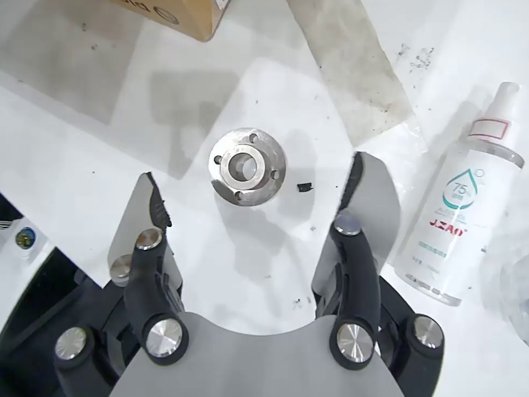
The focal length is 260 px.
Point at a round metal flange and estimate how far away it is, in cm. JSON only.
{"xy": [246, 161], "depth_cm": 18.7}
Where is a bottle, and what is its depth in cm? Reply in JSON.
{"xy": [460, 213], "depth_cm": 14.5}
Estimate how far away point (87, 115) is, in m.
0.20
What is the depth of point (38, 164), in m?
0.21
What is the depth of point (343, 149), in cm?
18.6
